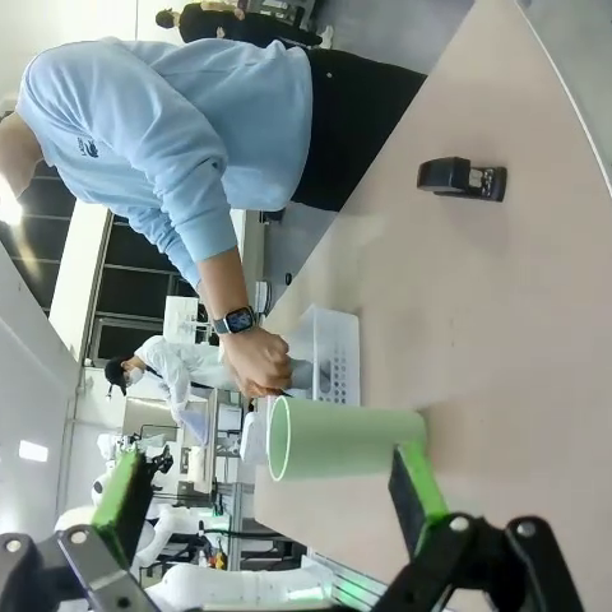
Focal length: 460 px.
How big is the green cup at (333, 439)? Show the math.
Actual span: about 17.2 cm
Edge pixels: (268, 439), (425, 439)
Span in the image = 425 - 268 = 157 px
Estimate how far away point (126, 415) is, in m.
5.29
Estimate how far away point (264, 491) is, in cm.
115.2
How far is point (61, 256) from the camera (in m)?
5.37
